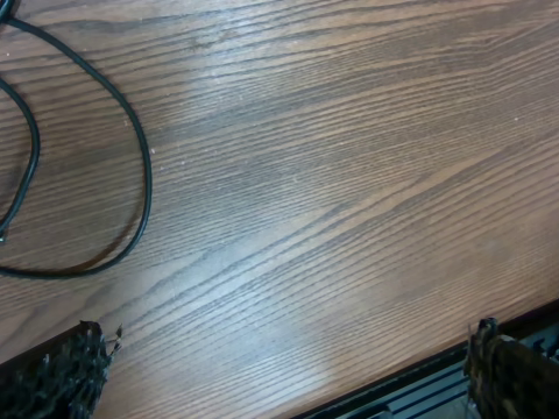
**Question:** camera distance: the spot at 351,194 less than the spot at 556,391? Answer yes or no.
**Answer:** No

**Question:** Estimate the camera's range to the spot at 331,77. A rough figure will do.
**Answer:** About 25 cm

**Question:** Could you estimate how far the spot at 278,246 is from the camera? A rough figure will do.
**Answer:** About 29 cm

